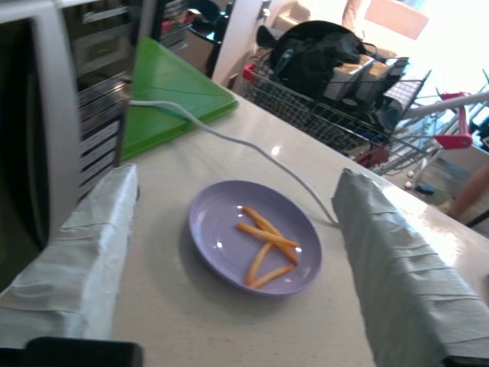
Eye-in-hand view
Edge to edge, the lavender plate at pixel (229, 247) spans 0.192 m.
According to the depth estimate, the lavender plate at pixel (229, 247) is 0.488 m from the camera.
